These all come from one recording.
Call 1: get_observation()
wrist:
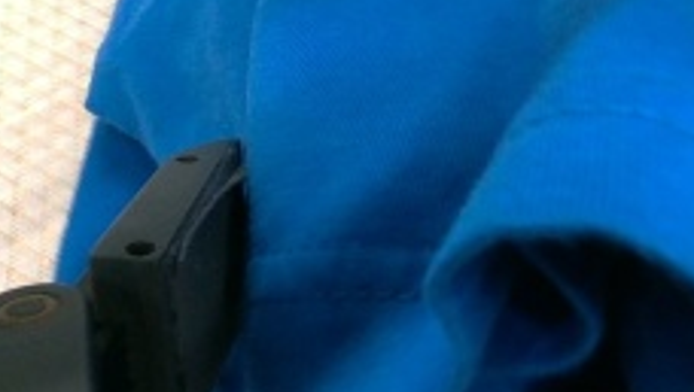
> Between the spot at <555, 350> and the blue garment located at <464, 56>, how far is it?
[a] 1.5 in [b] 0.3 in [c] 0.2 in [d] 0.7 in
[a] 1.5 in
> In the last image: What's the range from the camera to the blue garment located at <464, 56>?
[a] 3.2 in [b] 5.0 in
[a] 3.2 in
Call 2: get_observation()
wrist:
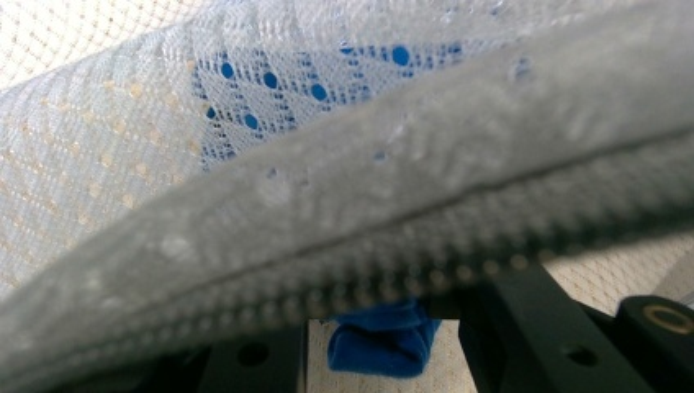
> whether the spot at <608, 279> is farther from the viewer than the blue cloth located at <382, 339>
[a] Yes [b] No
[a] Yes
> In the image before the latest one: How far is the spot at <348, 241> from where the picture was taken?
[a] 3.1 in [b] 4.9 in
[a] 3.1 in
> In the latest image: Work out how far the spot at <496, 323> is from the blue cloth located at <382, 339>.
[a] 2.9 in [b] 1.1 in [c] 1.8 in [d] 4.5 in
[b] 1.1 in
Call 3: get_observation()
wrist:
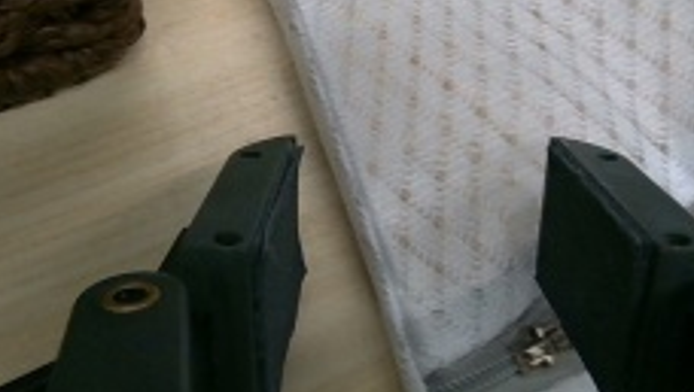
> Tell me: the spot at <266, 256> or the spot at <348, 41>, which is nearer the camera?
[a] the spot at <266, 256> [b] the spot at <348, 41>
[a] the spot at <266, 256>
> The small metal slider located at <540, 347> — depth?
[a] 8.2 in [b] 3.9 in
[b] 3.9 in
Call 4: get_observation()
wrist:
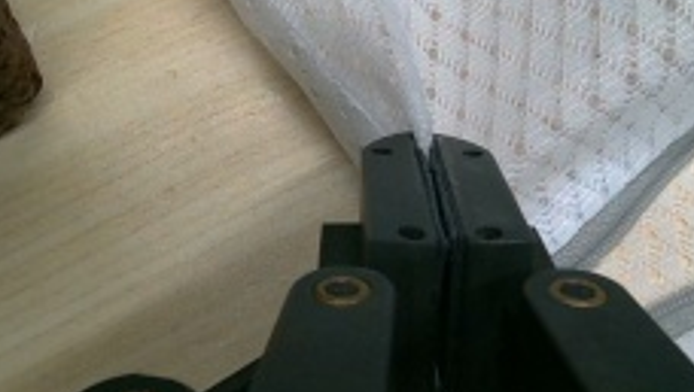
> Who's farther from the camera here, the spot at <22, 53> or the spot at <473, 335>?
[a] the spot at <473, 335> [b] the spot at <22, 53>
[b] the spot at <22, 53>
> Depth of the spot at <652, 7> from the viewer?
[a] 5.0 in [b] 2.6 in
[a] 5.0 in
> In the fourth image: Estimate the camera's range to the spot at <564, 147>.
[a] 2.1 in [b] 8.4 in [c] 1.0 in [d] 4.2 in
[d] 4.2 in
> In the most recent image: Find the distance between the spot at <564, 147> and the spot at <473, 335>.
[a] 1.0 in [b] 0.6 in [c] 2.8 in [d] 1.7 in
[d] 1.7 in
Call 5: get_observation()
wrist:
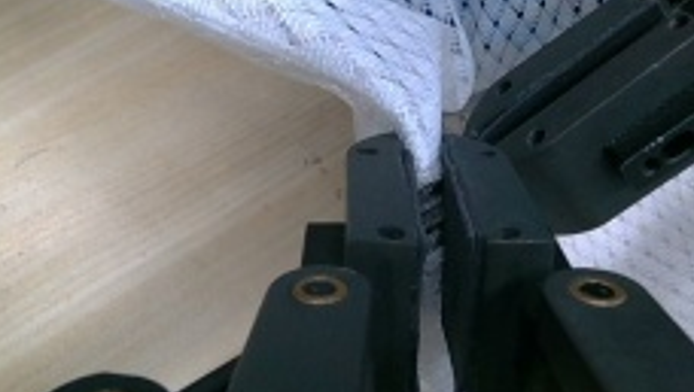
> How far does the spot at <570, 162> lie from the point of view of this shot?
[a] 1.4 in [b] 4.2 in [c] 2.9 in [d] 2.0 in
[b] 4.2 in
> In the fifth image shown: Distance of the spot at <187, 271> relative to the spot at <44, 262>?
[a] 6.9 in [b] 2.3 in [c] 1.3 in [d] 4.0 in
[c] 1.3 in
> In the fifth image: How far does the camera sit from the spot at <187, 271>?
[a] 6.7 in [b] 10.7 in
[a] 6.7 in
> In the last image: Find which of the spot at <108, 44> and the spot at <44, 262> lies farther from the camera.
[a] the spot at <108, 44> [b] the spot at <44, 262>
[a] the spot at <108, 44>
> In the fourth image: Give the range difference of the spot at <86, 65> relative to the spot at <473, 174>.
1.1 in
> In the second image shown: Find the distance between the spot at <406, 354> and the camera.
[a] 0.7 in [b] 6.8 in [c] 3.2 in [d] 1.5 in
[c] 3.2 in
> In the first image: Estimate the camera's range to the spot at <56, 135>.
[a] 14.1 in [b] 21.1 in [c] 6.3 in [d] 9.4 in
[c] 6.3 in
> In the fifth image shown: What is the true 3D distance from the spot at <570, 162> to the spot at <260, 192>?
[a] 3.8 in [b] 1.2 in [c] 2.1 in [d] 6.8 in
[a] 3.8 in
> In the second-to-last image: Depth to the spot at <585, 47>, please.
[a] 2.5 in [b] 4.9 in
[b] 4.9 in
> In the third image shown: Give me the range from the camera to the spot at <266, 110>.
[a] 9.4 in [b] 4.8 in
[b] 4.8 in
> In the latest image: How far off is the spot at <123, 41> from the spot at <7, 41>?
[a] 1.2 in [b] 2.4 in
[a] 1.2 in
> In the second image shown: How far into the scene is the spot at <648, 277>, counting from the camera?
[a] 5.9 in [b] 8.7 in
[a] 5.9 in
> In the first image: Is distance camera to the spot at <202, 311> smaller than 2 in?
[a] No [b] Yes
[a] No
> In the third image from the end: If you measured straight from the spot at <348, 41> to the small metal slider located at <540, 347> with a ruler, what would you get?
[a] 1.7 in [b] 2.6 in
[b] 2.6 in
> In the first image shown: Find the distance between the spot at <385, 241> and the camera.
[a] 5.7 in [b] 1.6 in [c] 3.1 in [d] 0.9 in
[c] 3.1 in
